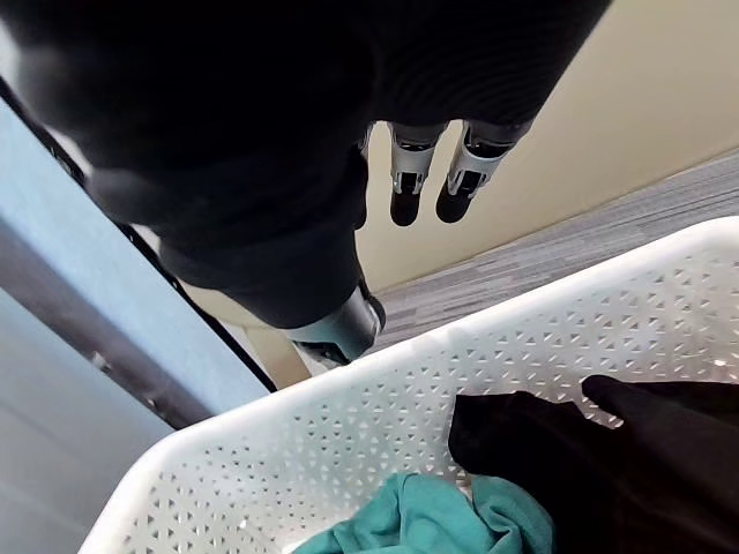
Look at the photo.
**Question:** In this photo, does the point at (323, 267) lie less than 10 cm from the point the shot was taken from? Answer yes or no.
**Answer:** Yes.

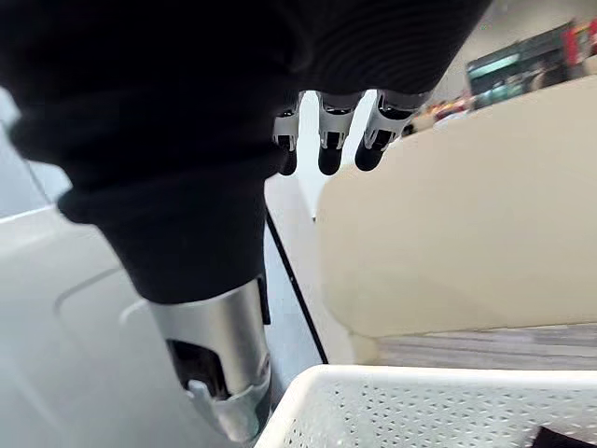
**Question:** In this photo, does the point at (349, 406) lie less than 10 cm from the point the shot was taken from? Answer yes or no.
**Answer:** No.

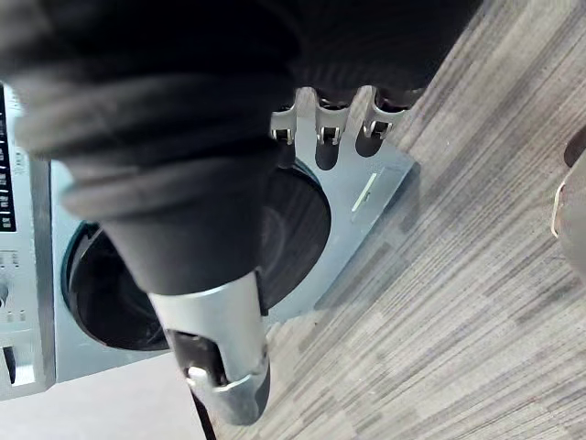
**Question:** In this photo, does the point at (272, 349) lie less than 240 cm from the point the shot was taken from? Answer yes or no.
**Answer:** Yes.

